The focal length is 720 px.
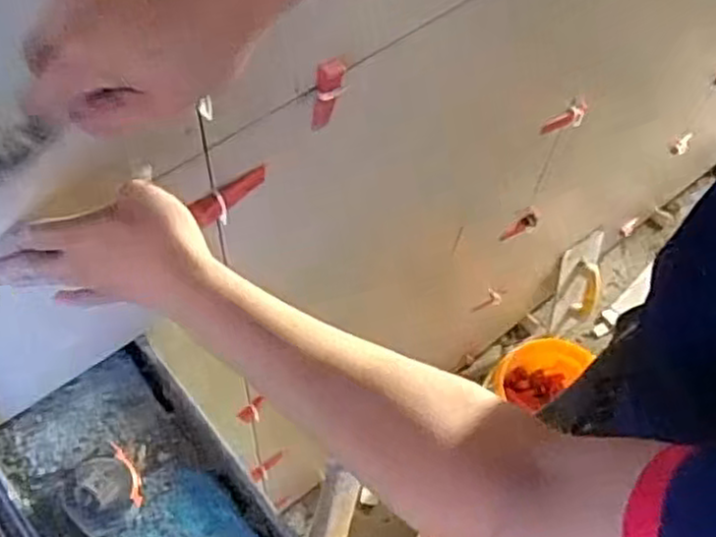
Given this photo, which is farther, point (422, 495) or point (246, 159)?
point (246, 159)

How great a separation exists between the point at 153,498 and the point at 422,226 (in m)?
0.694

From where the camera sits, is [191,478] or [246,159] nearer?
[191,478]

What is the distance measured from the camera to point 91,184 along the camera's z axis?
0.535 metres

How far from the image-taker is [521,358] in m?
1.699

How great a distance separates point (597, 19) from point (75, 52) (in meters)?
0.921

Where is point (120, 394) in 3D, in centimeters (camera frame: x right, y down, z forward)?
(-23.3, 12.4, 68.7)

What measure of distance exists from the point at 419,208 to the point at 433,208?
0.099 feet

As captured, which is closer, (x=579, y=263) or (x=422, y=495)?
(x=422, y=495)

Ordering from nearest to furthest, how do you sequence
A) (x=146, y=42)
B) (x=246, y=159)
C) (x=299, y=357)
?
(x=146, y=42), (x=299, y=357), (x=246, y=159)

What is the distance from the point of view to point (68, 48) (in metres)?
0.322

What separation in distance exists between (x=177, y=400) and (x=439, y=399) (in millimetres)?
381

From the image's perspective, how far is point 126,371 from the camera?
0.699 metres

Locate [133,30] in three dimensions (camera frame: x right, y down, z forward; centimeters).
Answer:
(-10.3, -10.8, 32.9)

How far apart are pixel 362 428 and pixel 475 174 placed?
33.03 inches

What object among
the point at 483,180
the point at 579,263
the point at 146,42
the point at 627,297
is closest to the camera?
the point at 146,42

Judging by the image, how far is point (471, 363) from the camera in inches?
73.29

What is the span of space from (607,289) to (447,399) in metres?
1.830

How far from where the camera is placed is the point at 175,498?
0.634m

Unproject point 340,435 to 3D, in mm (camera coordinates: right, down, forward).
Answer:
(-10, 91, 389)

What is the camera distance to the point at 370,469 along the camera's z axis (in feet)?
1.238

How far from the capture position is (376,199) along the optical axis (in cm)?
109.9

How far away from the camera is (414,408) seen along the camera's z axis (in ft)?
1.255
